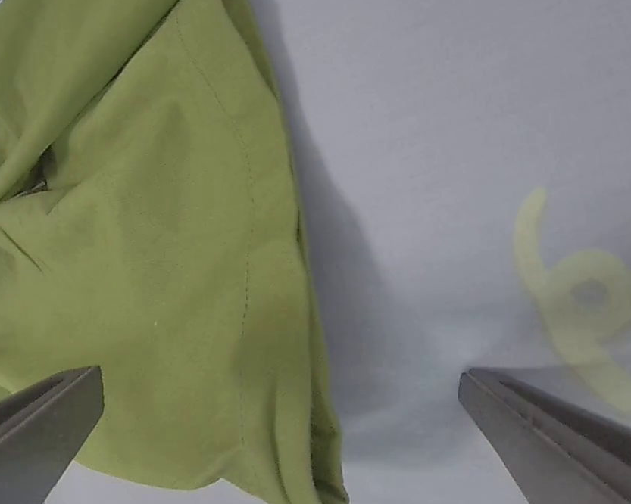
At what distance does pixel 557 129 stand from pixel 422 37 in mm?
41

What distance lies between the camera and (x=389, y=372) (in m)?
0.103

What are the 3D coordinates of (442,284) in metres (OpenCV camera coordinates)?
(0.030, 0.008, 0.094)

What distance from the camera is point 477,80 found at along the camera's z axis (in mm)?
85

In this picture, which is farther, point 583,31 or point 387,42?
point 387,42

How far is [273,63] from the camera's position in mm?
121

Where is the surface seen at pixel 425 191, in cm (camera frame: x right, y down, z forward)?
(2.7, -1.4, 9.5)

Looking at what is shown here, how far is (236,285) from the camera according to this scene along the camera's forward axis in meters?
0.122

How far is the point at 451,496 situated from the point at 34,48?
27.7 centimetres

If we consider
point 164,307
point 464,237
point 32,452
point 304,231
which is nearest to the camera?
point 32,452

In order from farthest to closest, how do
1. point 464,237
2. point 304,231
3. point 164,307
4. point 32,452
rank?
point 164,307
point 304,231
point 464,237
point 32,452

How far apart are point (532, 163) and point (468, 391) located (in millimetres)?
53

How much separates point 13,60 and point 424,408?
0.898 ft

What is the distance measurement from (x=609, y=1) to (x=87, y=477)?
356 millimetres

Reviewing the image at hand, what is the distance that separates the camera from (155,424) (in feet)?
0.495

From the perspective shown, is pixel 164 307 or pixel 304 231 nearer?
pixel 304 231

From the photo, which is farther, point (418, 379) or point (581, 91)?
point (418, 379)

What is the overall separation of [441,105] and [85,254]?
0.170 metres

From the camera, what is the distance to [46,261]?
0.195 m

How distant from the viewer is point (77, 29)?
151mm

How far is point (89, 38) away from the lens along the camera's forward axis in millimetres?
149

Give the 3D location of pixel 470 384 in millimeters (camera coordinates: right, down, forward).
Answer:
(35, 31, 87)

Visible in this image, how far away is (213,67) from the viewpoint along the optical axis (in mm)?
124
